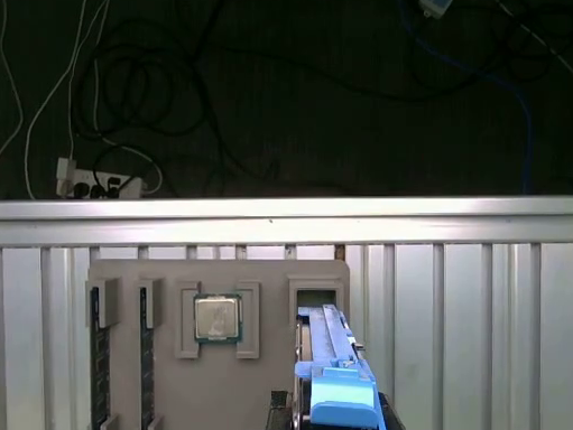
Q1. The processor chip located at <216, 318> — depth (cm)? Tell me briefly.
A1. 33.6 cm, roughly.

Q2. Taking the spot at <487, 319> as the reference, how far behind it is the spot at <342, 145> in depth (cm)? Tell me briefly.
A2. By about 84.8 cm.

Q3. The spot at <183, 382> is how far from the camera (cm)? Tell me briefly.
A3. Approximately 34.7 cm.

